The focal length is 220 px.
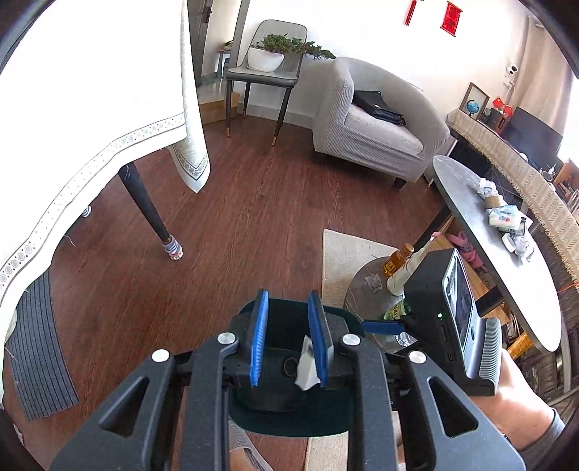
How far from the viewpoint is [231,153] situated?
1.130m

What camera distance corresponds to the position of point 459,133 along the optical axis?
3.825ft

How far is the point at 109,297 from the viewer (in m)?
0.514

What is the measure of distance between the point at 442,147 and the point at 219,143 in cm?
163.9

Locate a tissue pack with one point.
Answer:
(505, 217)

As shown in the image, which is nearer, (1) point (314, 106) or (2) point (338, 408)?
(2) point (338, 408)

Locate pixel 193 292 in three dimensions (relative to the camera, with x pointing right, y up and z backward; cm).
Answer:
(-28.1, -15.6, -61.3)

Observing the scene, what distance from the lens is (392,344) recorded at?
1.605ft

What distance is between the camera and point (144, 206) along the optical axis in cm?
45.5

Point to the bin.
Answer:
(289,420)

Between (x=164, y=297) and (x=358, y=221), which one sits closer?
(x=164, y=297)

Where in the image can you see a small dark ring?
(290, 367)

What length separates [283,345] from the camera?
1.777 ft

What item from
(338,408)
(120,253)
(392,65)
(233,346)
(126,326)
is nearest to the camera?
(233,346)

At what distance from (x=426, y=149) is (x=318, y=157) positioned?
2.167ft

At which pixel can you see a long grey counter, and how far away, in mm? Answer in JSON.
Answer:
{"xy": [470, 203], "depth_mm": 258}

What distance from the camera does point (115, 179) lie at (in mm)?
837

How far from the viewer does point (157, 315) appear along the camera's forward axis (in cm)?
53.6

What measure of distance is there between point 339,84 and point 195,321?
1.080 meters

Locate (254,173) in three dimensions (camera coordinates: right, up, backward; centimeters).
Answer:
(-16.2, 32.9, -105.0)

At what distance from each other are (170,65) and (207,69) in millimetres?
2718
